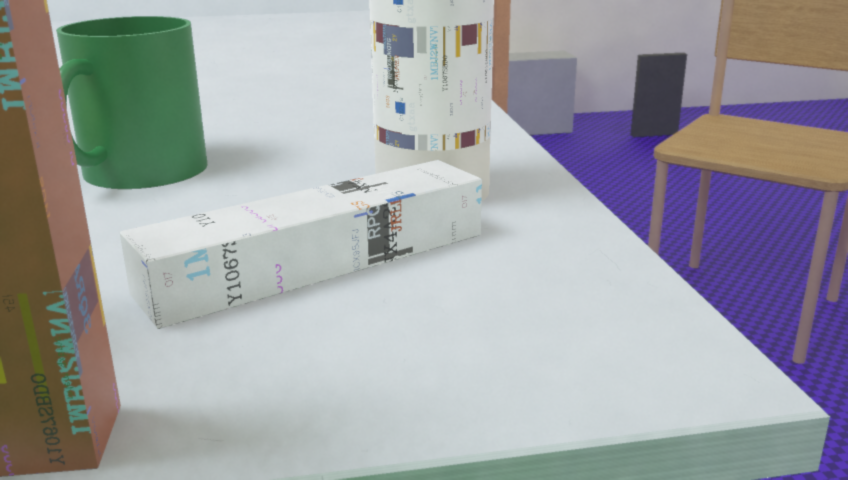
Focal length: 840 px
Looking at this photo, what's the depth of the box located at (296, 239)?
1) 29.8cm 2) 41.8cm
2
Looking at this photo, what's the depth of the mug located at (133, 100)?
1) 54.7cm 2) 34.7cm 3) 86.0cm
1
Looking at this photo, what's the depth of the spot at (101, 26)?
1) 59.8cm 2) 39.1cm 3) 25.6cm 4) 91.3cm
1
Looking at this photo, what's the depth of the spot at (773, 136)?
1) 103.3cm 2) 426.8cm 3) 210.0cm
3
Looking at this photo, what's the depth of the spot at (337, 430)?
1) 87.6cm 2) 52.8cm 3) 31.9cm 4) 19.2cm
3
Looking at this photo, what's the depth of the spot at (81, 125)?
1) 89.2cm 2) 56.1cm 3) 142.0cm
2
